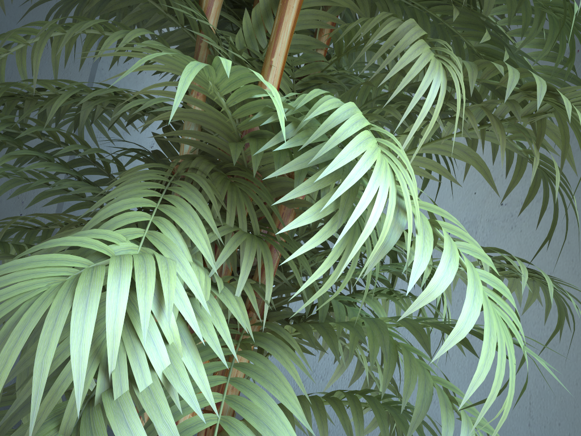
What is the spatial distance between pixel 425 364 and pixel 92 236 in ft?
1.16

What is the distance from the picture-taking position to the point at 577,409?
1.36 meters

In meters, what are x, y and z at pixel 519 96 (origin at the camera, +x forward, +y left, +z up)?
(0.53, -0.24, 0.13)

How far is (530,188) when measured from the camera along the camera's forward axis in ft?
2.11

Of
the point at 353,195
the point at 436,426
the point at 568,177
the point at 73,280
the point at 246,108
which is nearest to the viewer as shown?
the point at 73,280

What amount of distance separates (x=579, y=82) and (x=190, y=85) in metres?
0.64

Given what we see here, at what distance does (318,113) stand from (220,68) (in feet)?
0.28

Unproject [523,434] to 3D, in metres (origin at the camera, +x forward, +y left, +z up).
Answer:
(1.40, -0.65, -0.60)

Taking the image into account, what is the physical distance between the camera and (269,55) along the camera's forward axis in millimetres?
586

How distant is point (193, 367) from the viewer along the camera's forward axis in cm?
35

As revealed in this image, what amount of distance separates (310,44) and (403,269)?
0.32 metres

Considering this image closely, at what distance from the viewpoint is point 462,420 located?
17.6 inches

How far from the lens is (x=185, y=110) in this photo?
499mm

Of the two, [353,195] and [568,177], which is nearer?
[353,195]

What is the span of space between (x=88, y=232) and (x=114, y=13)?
2.36 ft

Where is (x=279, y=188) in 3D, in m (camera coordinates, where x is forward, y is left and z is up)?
(0.60, 0.01, 0.03)

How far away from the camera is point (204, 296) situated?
0.40 meters

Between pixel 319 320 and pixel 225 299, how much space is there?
0.54 ft

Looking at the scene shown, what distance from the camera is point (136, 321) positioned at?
1.07ft

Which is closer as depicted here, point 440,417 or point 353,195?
point 353,195

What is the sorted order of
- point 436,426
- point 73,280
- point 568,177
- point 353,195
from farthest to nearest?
point 568,177 > point 436,426 > point 353,195 > point 73,280

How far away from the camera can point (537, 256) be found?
4.77 feet

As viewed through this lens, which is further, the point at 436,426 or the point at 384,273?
the point at 384,273
